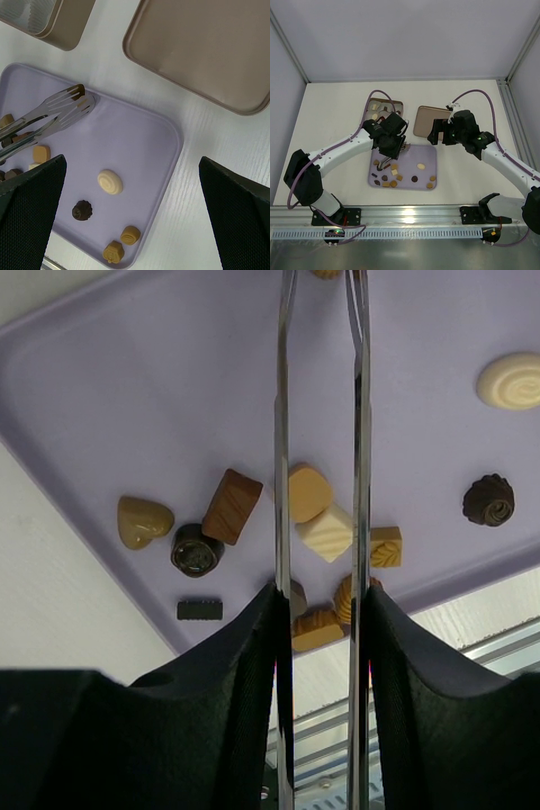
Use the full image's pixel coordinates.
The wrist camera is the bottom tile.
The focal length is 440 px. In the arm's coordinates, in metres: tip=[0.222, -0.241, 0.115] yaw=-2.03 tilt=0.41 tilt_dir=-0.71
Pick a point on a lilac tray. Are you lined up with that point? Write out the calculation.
Lilac tray: at (420, 440)
Going straight down, the gripper lands at: (304, 497)
Error right in the image ~ 0.062 m
Error up in the image ~ 0.026 m
Image right, in the arm's axes = (cos(yaw), sin(yaw)) = (cos(-2.03), sin(-2.03)) = (-0.443, -0.896)
Image up, in the arm's axes = (-sin(yaw), cos(yaw)) = (0.896, -0.443)
Move = error right * image right + error up * image up = 0.062 * (-0.443, -0.896) + 0.026 * (0.896, -0.443) = (-0.004, -0.067) m
Goal = tip + move = (0.222, -0.241) + (-0.004, -0.067) = (0.218, -0.308) m
Distance to move = sqrt((-0.004)**2 + (-0.067)**2) = 0.067 m
Lined up (within 0.02 m)? 0.067 >= 0.02, so no
